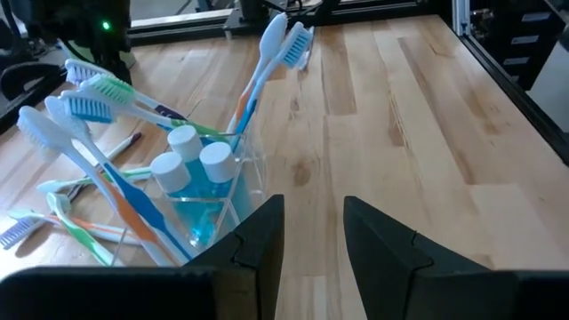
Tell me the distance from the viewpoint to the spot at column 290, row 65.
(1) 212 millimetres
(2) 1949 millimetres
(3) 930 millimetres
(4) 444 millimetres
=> 1
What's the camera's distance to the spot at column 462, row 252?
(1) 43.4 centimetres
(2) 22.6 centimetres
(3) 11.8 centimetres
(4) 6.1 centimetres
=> 2
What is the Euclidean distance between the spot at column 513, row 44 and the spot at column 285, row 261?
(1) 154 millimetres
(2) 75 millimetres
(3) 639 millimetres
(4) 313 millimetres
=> 3
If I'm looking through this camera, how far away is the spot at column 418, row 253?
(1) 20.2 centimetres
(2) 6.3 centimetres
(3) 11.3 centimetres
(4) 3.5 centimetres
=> 2
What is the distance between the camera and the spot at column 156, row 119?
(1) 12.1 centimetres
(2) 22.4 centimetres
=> 2
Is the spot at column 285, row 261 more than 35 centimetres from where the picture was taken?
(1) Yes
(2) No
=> 2
